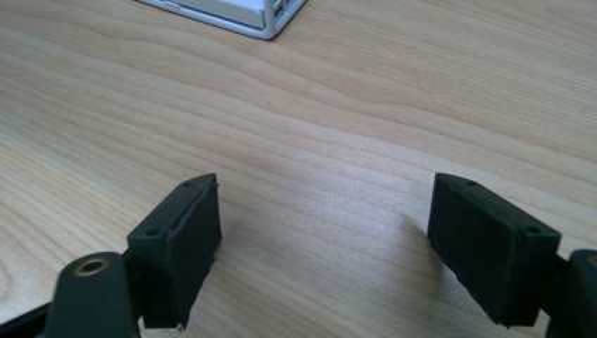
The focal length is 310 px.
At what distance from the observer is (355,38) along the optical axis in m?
0.18

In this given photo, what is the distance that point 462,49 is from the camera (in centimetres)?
17.3

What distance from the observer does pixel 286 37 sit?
0.576ft

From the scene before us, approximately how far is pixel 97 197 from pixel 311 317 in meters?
0.10

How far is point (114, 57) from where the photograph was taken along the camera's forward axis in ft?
0.55

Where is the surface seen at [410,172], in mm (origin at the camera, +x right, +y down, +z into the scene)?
(49, 2, 134)

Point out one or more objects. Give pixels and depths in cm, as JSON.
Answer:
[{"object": "wood-grain bench", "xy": [352, 106], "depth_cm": 15.2}]

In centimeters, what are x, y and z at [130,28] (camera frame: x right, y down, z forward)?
(-9.9, -8.3, 17.9)

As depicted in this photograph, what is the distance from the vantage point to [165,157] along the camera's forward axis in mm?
137

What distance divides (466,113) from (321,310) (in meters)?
0.12

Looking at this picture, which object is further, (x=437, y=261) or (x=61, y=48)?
(x=61, y=48)

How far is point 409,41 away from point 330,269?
13.7 centimetres

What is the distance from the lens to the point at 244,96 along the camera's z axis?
6.08 inches

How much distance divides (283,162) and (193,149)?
4.2cm

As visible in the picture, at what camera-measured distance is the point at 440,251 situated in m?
0.11

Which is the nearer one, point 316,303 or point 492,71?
point 316,303

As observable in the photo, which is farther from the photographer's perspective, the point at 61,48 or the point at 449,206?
the point at 61,48

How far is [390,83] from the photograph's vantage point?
0.524 ft
